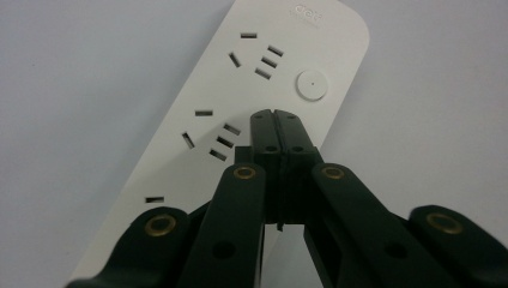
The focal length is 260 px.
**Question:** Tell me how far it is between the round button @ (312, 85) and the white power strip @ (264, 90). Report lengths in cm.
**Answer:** 2.2cm

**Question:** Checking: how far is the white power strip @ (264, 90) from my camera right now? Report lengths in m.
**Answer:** 0.120m

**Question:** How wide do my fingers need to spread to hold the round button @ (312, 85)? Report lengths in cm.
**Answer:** 1.5cm

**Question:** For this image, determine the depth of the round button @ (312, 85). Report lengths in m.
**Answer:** 0.121m

